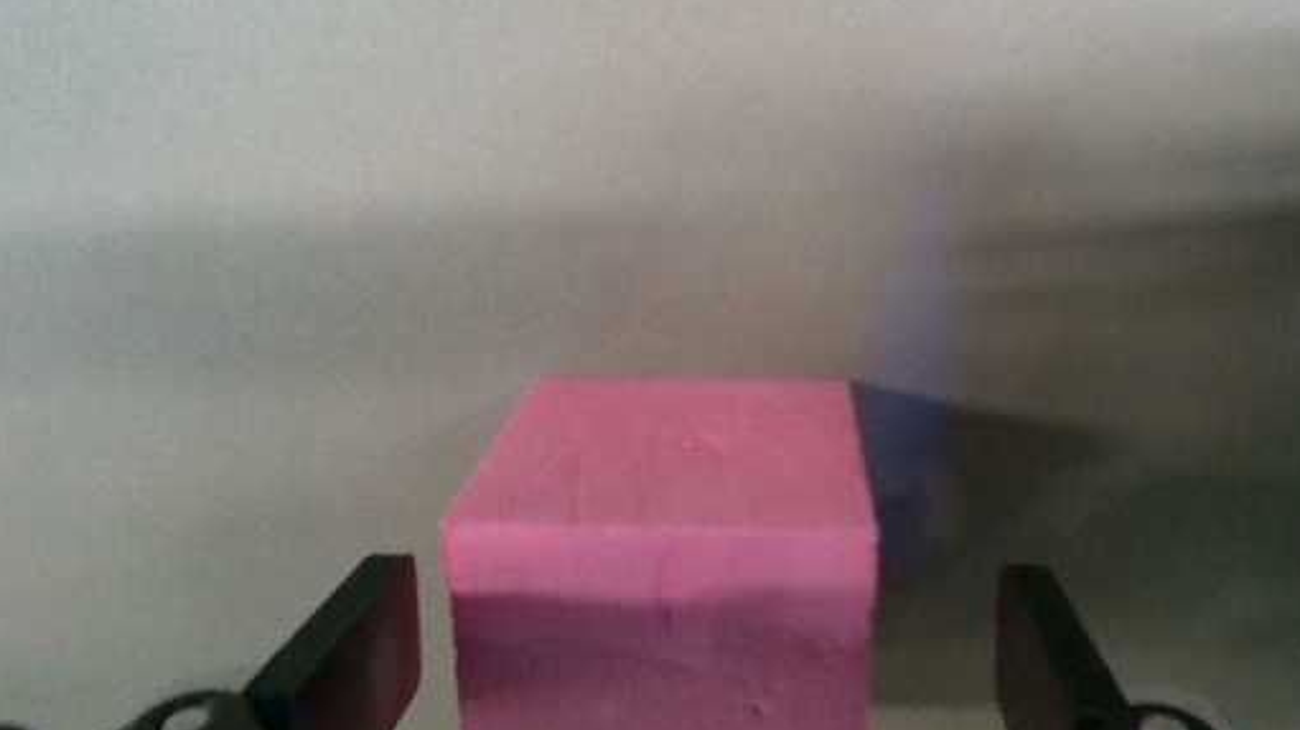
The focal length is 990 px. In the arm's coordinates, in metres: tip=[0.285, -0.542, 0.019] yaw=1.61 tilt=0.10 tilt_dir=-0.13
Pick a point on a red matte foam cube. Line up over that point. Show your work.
Red matte foam cube: at (665, 599)
Spot straight below the gripper: (709, 614)
Error right in the image ≈ -0.002 m
Error up in the image ≈ 0.023 m
Image right, in the arm's axes = (cos(yaw), sin(yaw)) = (cos(1.61), sin(1.61)) = (-0.039, 0.999)
Image up, in the arm's axes = (-sin(yaw), cos(yaw)) = (-0.999, -0.039)
Move = error right × image right + error up × image up = -0.002 × (-0.039, 0.999) + 0.023 × (-0.999, -0.039) = (-0.023, -0.003) m
Goal = tip + move = (0.285, -0.542) + (-0.023, -0.003) = (0.262, -0.545) m
Length of the move = √((-0.023)² + (-0.003)²) = 0.023 m
Lined up before moving (within 0.02 m)? 0.023 ≥ 0.02, so no
